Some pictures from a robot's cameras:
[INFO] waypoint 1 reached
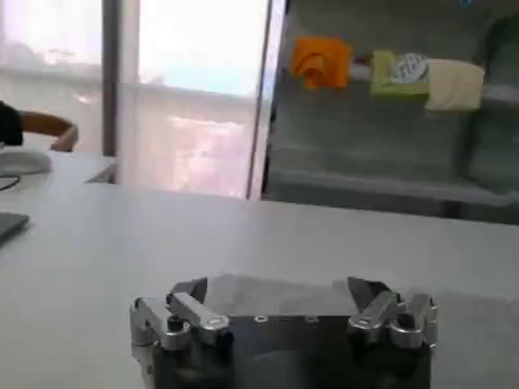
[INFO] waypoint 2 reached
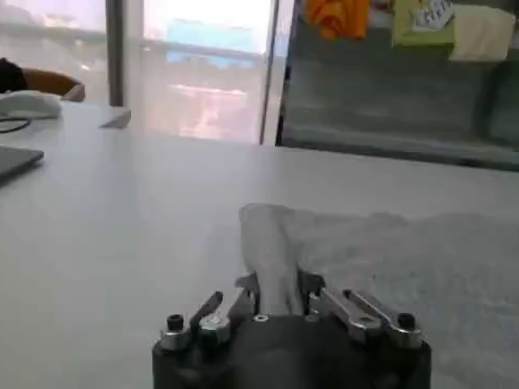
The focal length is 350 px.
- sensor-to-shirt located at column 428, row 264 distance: 0.27 m
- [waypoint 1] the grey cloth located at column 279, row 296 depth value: 0.33 m
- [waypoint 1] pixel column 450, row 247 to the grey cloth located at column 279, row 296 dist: 0.33 m
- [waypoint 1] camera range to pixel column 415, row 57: 1.11 m
